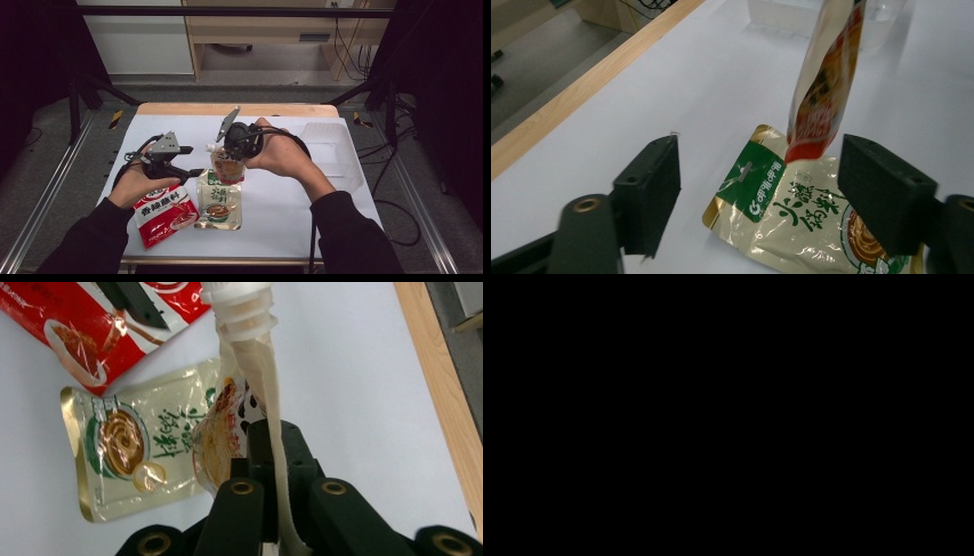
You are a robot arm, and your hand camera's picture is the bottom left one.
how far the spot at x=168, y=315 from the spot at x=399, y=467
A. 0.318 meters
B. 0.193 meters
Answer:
A
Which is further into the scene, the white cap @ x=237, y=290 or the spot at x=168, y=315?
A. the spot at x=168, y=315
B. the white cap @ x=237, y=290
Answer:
A
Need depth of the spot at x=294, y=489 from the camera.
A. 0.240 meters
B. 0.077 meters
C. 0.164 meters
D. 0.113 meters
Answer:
B
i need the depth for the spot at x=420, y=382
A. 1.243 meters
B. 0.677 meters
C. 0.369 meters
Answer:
C
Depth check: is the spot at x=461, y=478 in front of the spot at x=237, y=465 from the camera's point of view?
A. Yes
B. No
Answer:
B
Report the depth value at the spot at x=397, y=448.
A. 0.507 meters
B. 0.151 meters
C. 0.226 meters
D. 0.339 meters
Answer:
D
